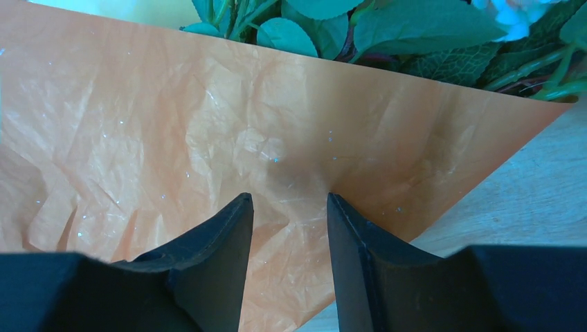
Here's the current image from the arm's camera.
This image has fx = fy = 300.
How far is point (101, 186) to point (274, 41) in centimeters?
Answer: 17.1 centimeters.
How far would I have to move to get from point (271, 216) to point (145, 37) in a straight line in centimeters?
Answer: 12.3 centimeters.
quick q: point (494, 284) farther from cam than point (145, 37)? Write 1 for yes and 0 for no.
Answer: 0
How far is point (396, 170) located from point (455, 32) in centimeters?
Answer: 6.0 centimeters.
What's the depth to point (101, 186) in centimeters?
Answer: 21.6 centimeters.
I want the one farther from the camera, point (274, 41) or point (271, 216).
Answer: Point (271, 216).
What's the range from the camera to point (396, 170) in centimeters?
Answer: 13.5 centimeters.
